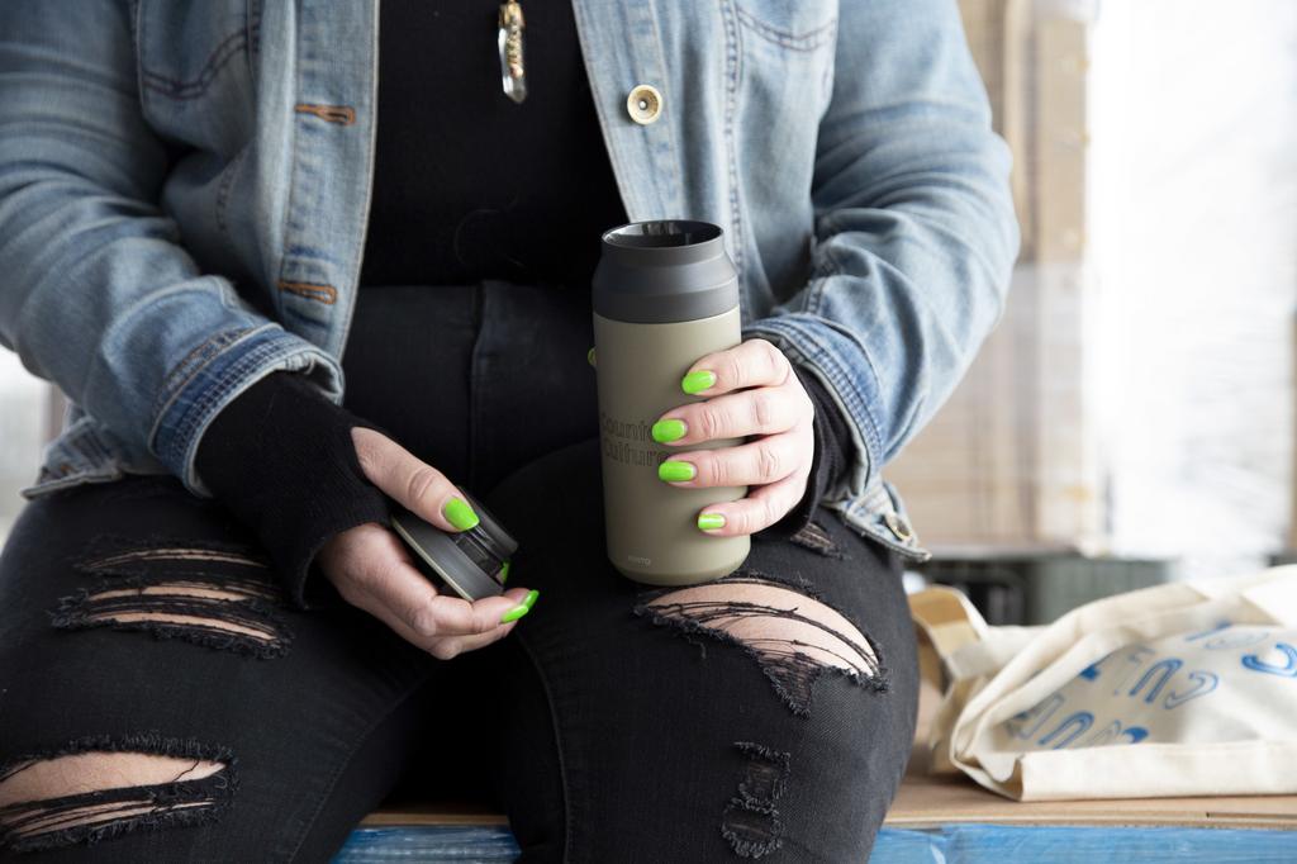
> Figure out whether point (x=478, y=385) or the travel mug at (x=642, y=383) is nearer the camera. Use a full sentence.
Of point (x=478, y=385) and the travel mug at (x=642, y=383), the one nearer the lens is the travel mug at (x=642, y=383).
> Could you tell me how far apart the travel mug at (x=642, y=383) and the denim jacket cuff at (x=227, y=387) really are (centimetres)? Use a full sentence.
Measured point to point, the travel mug at (x=642, y=383) and the denim jacket cuff at (x=227, y=387) are 22.6 cm apart.
> What depth does the camera see the denim jacket cuff at (x=227, y=387) at (centimetres)? Use a full sentence.
From the lens, the denim jacket cuff at (x=227, y=387) is about 95.0 cm away.
> Point (x=716, y=431) is it farther from camera than point (x=115, y=495)? Return a boolean.
false
> How far into the scene is point (x=243, y=440), counting from the camera (centimetres)? Use a full sentence.
From where the picture was taken, point (x=243, y=440) is about 93.7 cm away.
